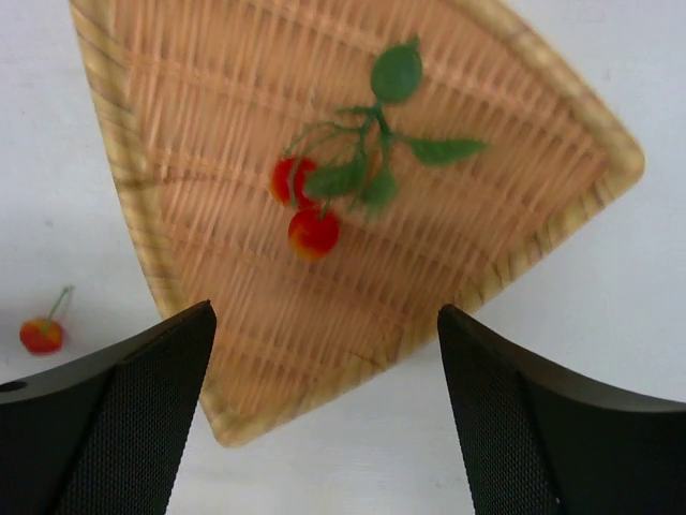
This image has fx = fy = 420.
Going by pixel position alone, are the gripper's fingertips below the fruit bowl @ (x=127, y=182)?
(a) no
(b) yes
b
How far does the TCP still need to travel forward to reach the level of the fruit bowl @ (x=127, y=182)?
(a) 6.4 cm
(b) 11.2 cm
a
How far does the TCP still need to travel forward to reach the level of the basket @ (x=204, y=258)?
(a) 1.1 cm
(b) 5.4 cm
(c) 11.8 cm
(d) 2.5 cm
b
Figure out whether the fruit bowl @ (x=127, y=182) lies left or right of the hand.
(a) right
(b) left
b
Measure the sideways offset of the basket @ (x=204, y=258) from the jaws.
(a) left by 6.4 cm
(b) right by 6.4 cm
a
